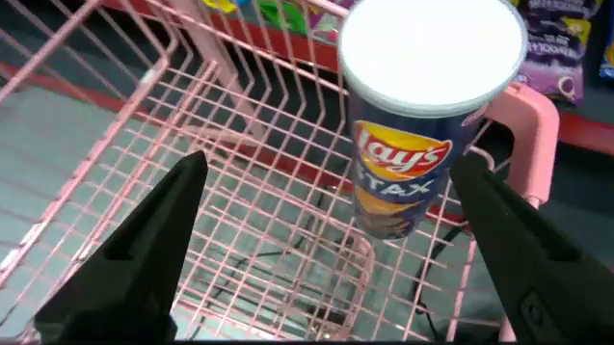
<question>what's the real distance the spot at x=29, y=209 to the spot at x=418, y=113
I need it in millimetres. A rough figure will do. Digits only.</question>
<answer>1213</answer>
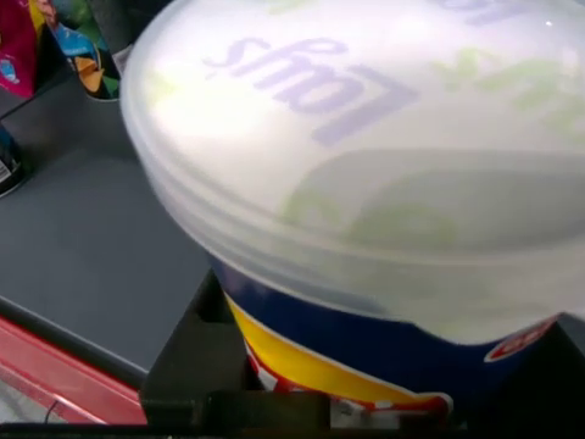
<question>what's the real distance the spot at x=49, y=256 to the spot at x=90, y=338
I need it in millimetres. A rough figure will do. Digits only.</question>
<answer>75</answer>
